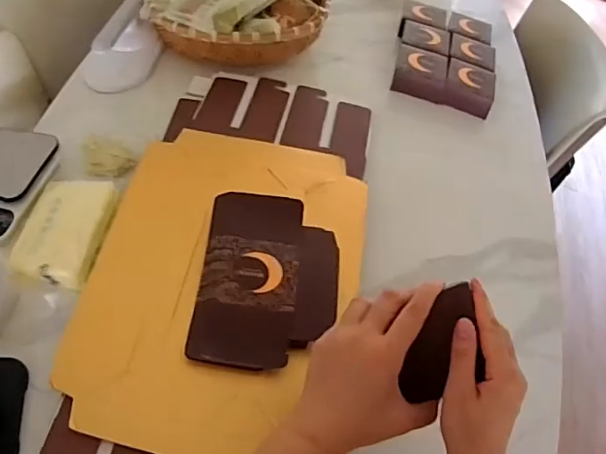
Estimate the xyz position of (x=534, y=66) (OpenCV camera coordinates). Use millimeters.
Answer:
(465, -319, 992)

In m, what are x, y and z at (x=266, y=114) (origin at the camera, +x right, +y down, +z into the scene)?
(-0.050, -0.163, 0.780)

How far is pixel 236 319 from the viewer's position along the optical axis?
1.797 ft

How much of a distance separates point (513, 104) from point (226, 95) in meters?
0.500

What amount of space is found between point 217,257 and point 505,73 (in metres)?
0.695

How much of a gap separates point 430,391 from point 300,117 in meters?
0.485

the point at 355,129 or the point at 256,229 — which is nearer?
the point at 256,229

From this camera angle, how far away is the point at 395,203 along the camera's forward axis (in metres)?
0.729

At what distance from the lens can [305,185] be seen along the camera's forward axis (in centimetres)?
68.4

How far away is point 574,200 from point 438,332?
1663 millimetres

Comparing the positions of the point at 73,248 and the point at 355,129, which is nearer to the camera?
the point at 73,248

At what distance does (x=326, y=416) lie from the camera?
0.383 m

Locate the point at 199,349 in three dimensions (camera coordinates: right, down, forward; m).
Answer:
(-0.102, 0.121, 0.529)

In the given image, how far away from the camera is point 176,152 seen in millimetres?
707

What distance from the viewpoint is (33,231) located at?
0.611 metres

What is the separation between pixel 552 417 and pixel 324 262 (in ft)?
1.061

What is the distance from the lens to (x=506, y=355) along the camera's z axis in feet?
1.298

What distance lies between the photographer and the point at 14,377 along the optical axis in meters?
0.495

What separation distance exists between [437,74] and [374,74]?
0.349 ft

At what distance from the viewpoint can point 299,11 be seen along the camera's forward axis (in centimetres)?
83.4
